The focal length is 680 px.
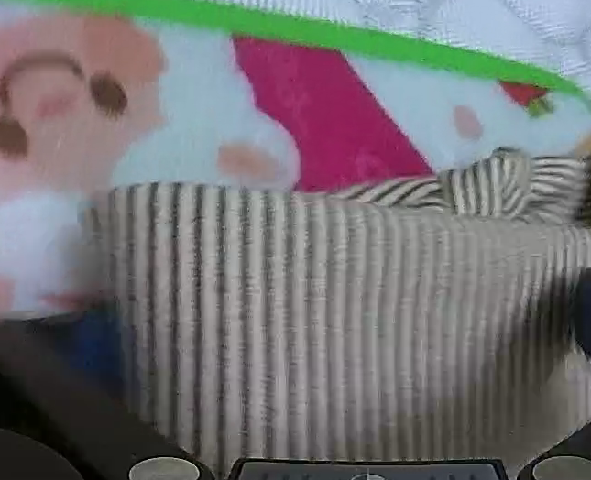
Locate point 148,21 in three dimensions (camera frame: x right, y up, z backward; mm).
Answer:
(-45, 64, -193)

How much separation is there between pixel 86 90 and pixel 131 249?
0.065 m

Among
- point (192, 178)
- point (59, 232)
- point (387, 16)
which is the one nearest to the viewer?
point (59, 232)

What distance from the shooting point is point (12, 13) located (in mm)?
173

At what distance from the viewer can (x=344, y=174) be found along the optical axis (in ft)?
0.664

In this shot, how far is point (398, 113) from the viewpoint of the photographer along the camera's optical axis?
0.741ft

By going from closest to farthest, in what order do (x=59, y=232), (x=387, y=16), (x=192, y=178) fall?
1. (x=59, y=232)
2. (x=192, y=178)
3. (x=387, y=16)

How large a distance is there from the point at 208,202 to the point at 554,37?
0.250 meters

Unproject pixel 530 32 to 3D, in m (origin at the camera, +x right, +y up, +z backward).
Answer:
(0.112, 0.097, -0.301)

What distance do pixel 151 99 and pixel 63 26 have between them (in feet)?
0.111

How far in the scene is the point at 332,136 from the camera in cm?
20.8

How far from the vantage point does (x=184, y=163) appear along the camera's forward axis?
0.179 meters

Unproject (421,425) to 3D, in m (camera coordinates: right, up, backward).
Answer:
(0.025, -0.040, -0.138)

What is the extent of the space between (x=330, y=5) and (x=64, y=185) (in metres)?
0.131

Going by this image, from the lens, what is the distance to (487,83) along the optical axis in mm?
254

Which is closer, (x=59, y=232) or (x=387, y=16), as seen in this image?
(x=59, y=232)

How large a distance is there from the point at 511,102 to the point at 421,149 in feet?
0.192

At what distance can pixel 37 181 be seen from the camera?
15.6 centimetres

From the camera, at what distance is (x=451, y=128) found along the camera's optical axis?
0.769ft

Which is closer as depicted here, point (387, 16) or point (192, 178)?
point (192, 178)

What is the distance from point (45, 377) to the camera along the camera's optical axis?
87 mm

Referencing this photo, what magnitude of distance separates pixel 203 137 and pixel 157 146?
0.047ft
